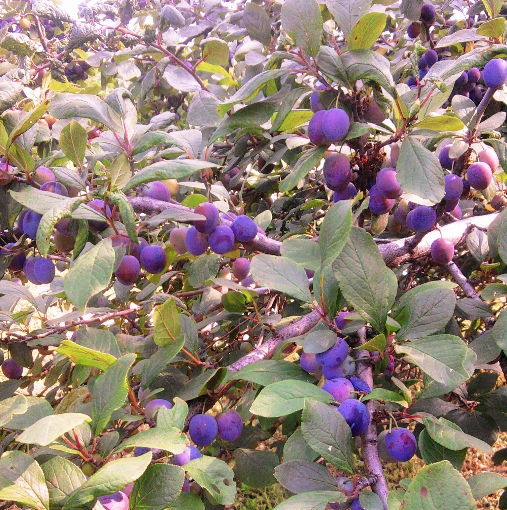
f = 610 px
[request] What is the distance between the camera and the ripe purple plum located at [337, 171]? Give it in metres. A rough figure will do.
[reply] Depth: 0.46 metres.
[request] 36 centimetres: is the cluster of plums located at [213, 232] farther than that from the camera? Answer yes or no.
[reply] Yes.
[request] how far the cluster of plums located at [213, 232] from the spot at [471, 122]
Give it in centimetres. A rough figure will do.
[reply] Estimated: 23 centimetres.
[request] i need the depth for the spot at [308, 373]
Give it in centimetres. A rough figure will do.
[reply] That's 41 centimetres.
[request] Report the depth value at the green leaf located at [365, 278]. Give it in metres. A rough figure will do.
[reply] 0.38 metres from the camera.
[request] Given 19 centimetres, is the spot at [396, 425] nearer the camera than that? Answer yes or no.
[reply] No.
